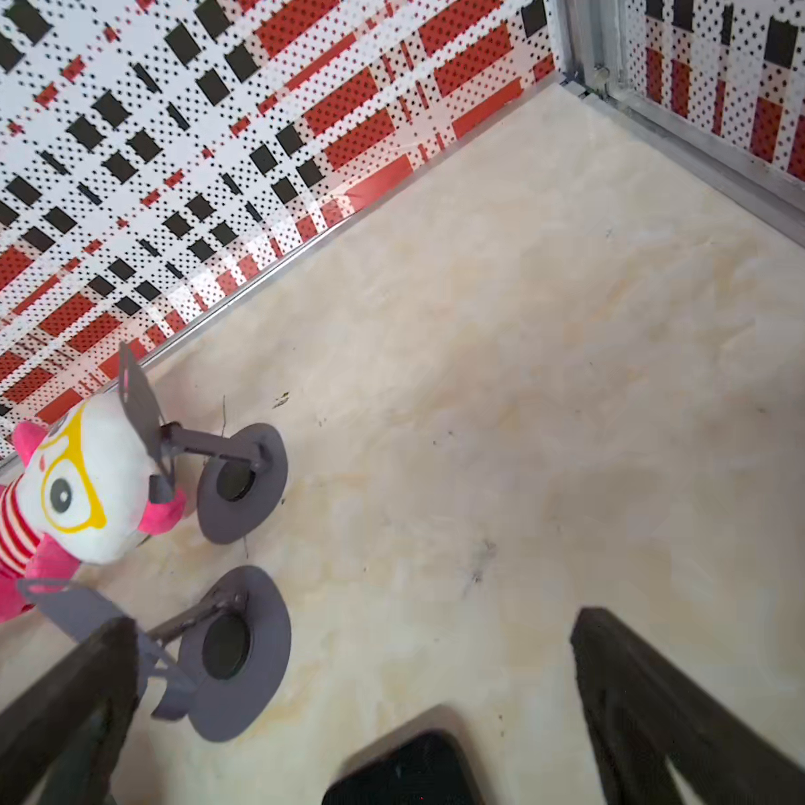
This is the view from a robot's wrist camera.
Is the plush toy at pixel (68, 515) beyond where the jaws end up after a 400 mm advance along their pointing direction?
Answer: no
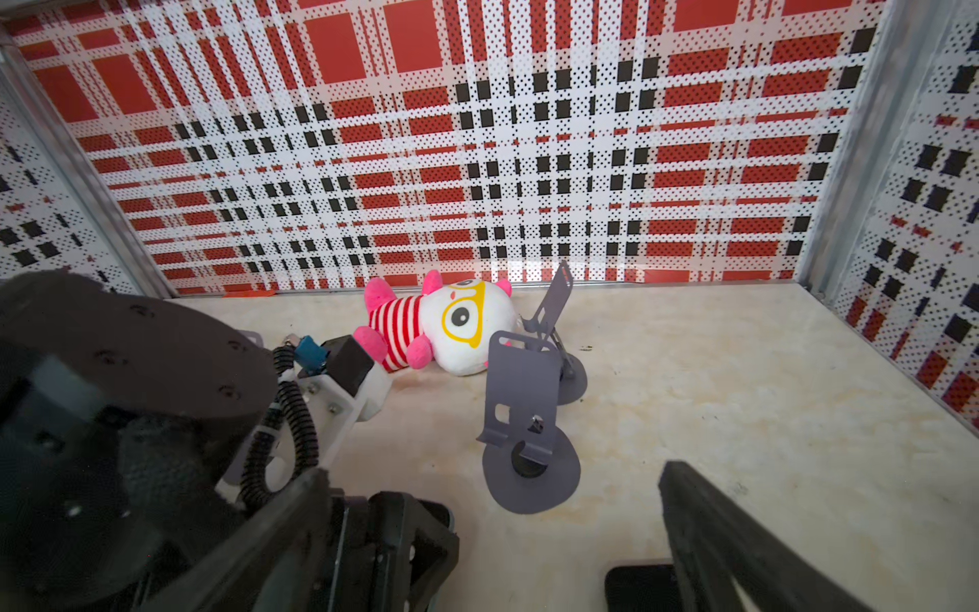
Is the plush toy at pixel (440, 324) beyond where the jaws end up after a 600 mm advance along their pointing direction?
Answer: no
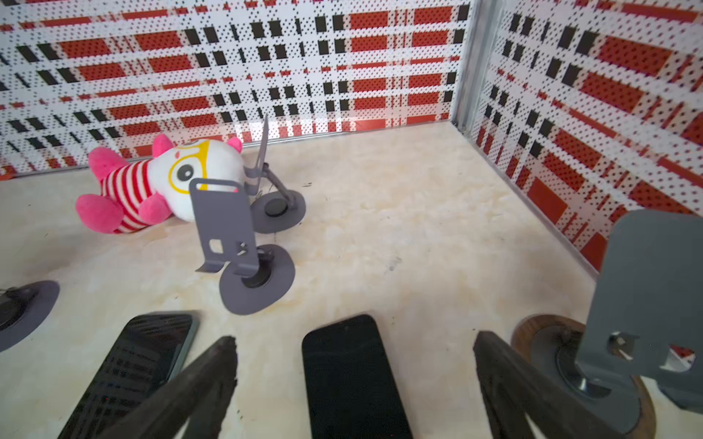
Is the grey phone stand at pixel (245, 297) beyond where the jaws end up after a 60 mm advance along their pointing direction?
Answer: yes
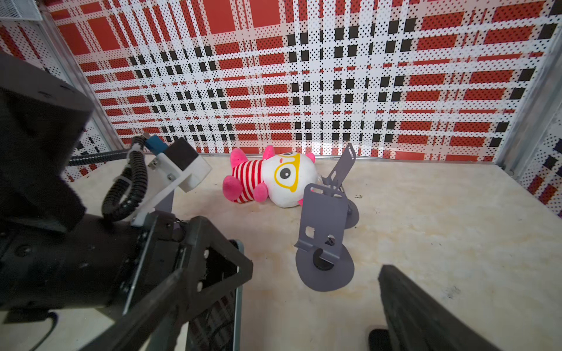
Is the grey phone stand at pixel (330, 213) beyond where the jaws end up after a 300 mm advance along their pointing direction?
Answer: no
